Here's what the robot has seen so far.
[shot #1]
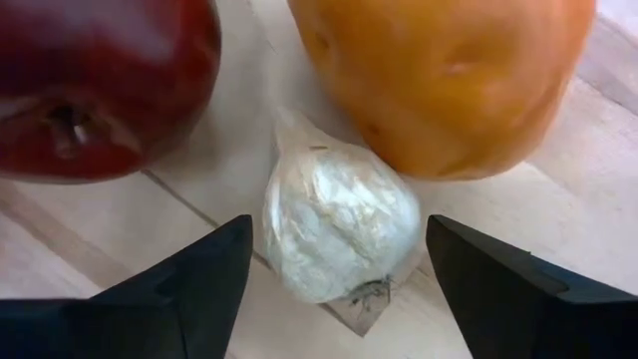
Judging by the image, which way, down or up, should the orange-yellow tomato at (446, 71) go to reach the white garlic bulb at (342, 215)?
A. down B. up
A

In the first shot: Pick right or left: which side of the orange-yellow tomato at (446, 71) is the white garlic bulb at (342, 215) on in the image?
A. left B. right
A

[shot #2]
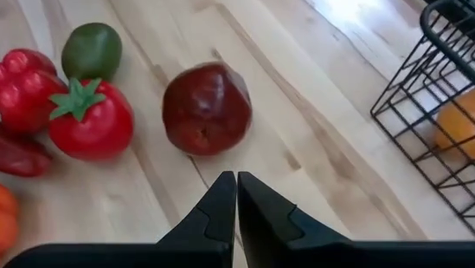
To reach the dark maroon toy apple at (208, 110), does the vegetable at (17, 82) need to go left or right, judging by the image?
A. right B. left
A

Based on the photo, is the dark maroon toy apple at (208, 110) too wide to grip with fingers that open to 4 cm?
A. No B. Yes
B

